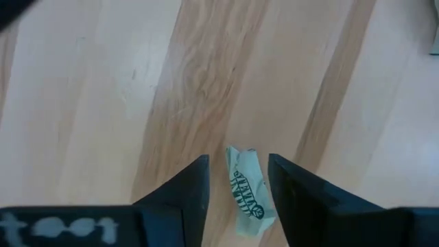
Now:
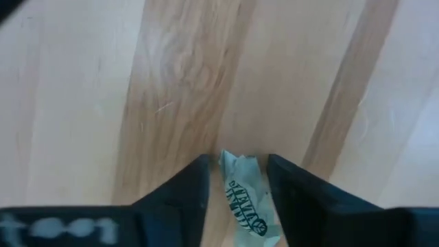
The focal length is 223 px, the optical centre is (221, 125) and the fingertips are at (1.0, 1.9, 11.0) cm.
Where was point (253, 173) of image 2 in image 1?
[253, 165]
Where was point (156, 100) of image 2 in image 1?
[176, 105]
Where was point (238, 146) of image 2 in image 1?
[241, 143]
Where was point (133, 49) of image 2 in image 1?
[161, 63]
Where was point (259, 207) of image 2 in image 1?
[257, 195]
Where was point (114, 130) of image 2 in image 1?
[140, 128]
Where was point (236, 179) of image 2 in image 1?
[239, 169]
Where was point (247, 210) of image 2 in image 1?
[248, 198]
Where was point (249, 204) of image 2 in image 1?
[249, 192]
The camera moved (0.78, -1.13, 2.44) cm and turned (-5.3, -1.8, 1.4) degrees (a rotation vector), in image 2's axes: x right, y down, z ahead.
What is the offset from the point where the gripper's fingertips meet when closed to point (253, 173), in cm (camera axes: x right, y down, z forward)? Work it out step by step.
Same point in image 1: (253, 165)
Lens distortion: small
Corrected for the turn = (253, 165) rotated by (5.3, 1.8, -1.4) degrees = (260, 143)
Parallax in y = 143 - 173 = -30 px
Pixels from centre = 143 - 125 = 18 px
Depth = (focal length * move down - pixels from centre * move ahead) / parallax = (223 * (-1.13) - 18 * 2.44) / (-30) = (-251.99 - 43.92) / (-30) = -295.91 / (-30) = 9.9 cm
Right of the camera = (x - centre x) * depth / focal length = (253 - 221) * 9.9 / 223 = 1.4 cm
Down from the camera = (y - centre y) * depth / focal length = (173 - 125) * 9.9 / 223 = 2.1 cm
Offset = (right, down, depth) - fingertips = (1.4, 2.1, 9.9) - (1.0, 1.9, 11.0) = (0.4, 0.2, -1.1) cm
Would the fingertips close on that exact spot? yes
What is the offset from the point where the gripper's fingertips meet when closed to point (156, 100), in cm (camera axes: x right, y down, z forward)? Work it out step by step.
Same point in image 1: (176, 105)
Lens distortion: small
Corrected for the turn = (176, 105) rotated by (5.3, 1.8, -1.4) degrees = (182, 85)
Parallax in x = 182 - 156 = 26 px
Pixels from centre = 182 - 221 = -39 px
Depth = (focal length * move right - pixels from centre * move ahead) / parallax = (223 * 0.78 - (-39) * 2.44) / 26 = (173.94 - (-95.16)) / 26 = 269.1 / 26 = 10.4 cm
Right of the camera = (x - centre x) * depth / focal length = (156 - 221) * 10.4 / 223 = -3.0 cm
Down from the camera = (y - centre y) * depth / focal length = (100 - 125) * 10.4 / 223 = -1.2 cm
Offset = (right, down, depth) - fingertips = (-3.0, -1.2, 10.4) - (1.0, 1.9, 11.0) = (-4.0, -3.1, -0.6) cm
Would the fingertips close on that exact spot? no
